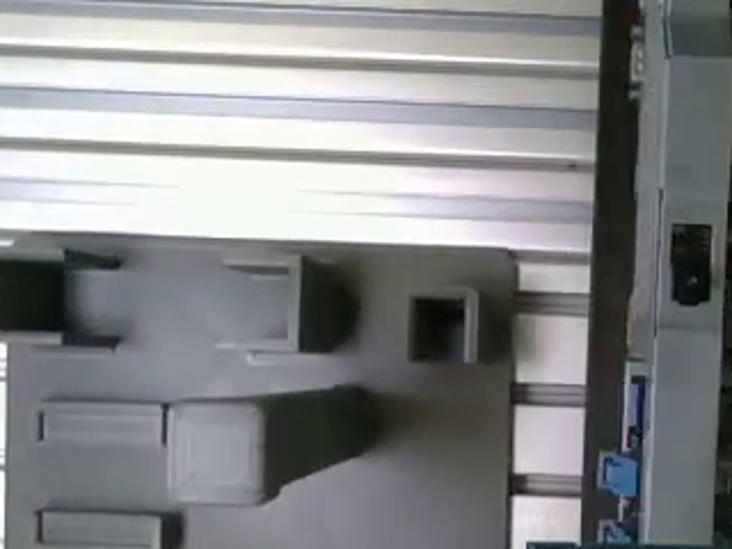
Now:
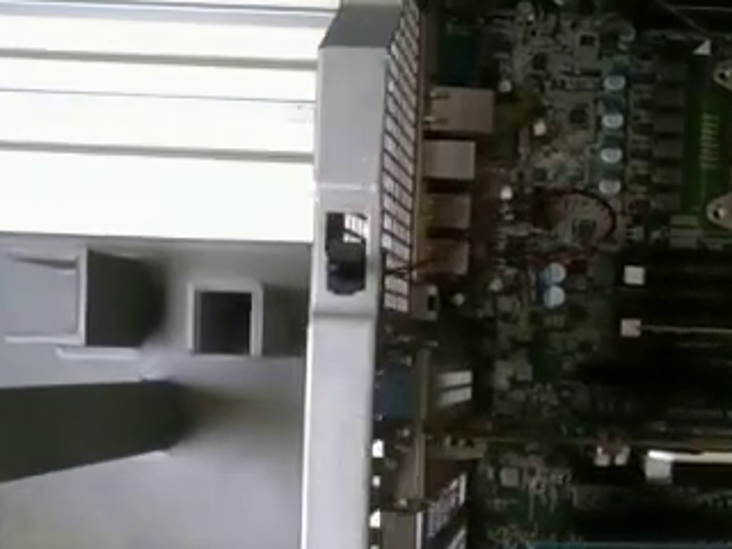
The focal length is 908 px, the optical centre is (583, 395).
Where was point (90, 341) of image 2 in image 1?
[301, 348]
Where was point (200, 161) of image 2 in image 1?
[393, 166]
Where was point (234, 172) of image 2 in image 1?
[427, 178]
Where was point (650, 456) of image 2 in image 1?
out of view
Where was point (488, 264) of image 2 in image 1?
hidden
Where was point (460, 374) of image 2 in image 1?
hidden
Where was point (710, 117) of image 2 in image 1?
out of view
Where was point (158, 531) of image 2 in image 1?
[351, 539]
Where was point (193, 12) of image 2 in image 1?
[386, 17]
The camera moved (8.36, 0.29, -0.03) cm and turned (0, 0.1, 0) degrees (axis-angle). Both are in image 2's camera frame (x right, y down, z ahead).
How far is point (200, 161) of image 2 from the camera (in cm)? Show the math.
Same point in image 1: (393, 166)
Lens distortion: small
With the camera's turn undone = (393, 166) rotated by (0, -0.1, 0) degrees = (391, 166)
Parallax in x = 391 - 200 = 191 px
Pixels from centre = 391 - 583 = -192 px
Depth = (focal length * move right - pixels from centre * move ahead) / parallax = (908 * 8.36 - (-192) * (-0.03)) / 191 = (7590.88 - 5.76) / 191 = 7585.12 / 191 = 39.7 cm
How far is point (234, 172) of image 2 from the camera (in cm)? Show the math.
Same point in image 1: (427, 178)
Lens distortion: small
With the camera's turn undone = (427, 178) rotated by (0, -0.1, 0) degrees = (425, 178)
Parallax in x = 425 - 234 = 191 px
Pixels from centre = 425 - 583 = -158 px
Depth = (focal length * move right - pixels from centre * move ahead) / parallax = (908 * 8.36 - (-158) * (-0.03)) / 191 = (7590.88 - 4.74) / 191 = 7586.14 / 191 = 39.7 cm
